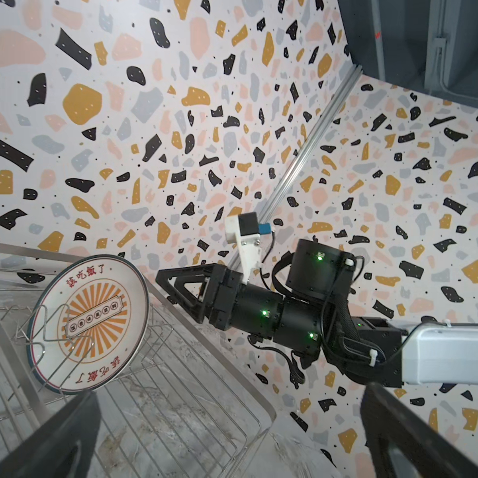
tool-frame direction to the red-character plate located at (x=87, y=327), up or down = down
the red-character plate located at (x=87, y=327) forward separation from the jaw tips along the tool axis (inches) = 9
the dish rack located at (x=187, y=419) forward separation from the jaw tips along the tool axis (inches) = 9
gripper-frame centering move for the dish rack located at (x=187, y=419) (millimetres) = left by 70, then down by 365
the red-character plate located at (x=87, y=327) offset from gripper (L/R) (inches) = left by 8
